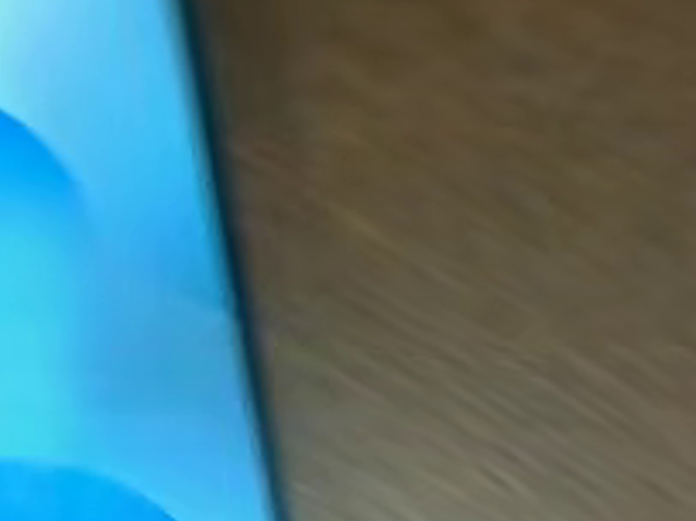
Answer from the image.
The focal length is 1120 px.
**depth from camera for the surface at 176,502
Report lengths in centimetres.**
14.3 centimeters.

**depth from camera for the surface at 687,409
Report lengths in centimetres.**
16.6 centimeters.

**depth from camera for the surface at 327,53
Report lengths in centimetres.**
14.1 centimeters.

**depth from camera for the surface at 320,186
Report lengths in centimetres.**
14.6 centimeters.

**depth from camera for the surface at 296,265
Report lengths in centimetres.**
14.8 centimeters.

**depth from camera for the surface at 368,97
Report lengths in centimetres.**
14.4 centimeters.

